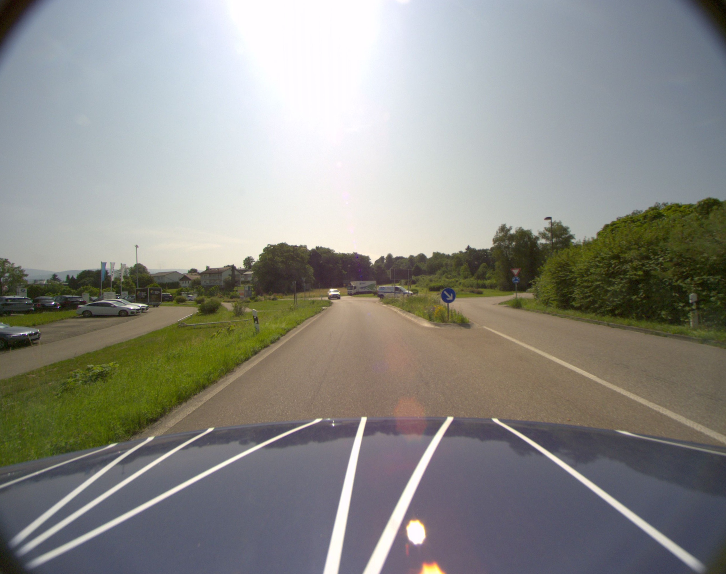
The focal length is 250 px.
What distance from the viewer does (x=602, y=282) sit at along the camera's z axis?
1003 cm

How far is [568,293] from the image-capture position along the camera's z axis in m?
12.7

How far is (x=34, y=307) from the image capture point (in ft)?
70.8

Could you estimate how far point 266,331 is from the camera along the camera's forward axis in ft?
30.1

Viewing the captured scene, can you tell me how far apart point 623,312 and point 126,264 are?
7196cm

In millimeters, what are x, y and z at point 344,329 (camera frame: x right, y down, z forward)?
(-830, 1620, 10539)

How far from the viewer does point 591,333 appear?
9.29 meters

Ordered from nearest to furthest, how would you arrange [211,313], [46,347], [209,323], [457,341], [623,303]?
[457,341], [623,303], [46,347], [209,323], [211,313]

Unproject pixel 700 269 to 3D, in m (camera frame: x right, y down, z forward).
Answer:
(9.80, -0.60, 7.43)

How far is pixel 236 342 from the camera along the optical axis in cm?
724

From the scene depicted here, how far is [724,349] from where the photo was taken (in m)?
6.08

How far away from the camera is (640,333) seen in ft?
27.0

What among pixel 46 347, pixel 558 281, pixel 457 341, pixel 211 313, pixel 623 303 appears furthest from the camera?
pixel 211 313

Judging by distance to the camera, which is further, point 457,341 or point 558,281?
point 558,281

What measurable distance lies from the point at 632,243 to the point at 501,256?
6744 centimetres

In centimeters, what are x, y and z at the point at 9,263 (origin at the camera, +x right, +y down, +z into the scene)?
(-8627, -642, 6187)

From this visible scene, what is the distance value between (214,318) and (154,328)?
395 cm

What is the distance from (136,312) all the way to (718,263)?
37.1 meters

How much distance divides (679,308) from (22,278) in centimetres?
10968

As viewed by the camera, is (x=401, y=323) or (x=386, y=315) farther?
(x=386, y=315)

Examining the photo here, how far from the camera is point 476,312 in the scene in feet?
57.6

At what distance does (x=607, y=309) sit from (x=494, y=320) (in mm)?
4353
